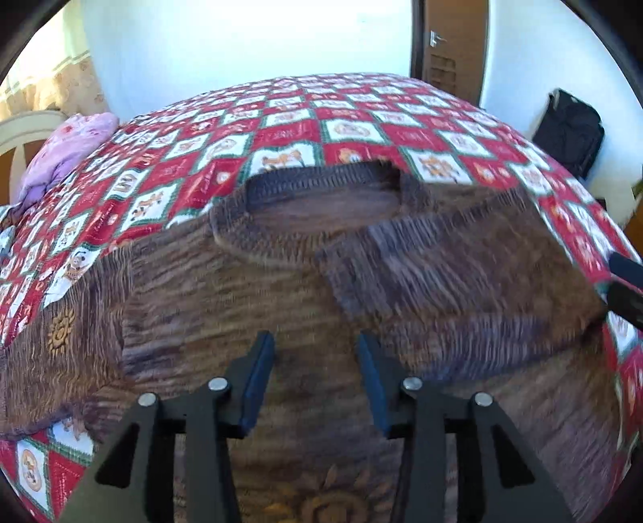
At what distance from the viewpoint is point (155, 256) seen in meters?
0.173

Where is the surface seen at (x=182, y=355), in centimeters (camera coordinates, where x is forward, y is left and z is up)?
(12.4, 7.7, -4.7)

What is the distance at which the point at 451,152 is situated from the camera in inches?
11.08

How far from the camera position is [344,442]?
9.3cm

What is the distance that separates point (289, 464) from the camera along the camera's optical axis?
0.287ft

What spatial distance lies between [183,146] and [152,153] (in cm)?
8.8

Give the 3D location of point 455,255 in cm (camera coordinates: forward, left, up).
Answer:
(14.7, -9.6, 1.3)

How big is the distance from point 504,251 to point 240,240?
0.664 ft

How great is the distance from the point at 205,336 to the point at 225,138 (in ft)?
1.086

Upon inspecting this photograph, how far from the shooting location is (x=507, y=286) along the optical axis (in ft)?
0.430

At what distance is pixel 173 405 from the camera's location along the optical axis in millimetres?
60

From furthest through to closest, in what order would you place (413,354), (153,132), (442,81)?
1. (442,81)
2. (153,132)
3. (413,354)

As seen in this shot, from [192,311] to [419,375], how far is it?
137 millimetres

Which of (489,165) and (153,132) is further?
(153,132)

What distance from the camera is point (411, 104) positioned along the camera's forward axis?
0.440 meters

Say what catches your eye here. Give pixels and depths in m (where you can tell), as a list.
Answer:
- dark bag (571, 132)
- brown door (449, 44)
- brown knitted sweater (305, 261): 0.159 m
- bed (362, 108): 0.400 m

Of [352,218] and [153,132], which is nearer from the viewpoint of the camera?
[352,218]

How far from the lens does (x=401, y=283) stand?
13.5 centimetres
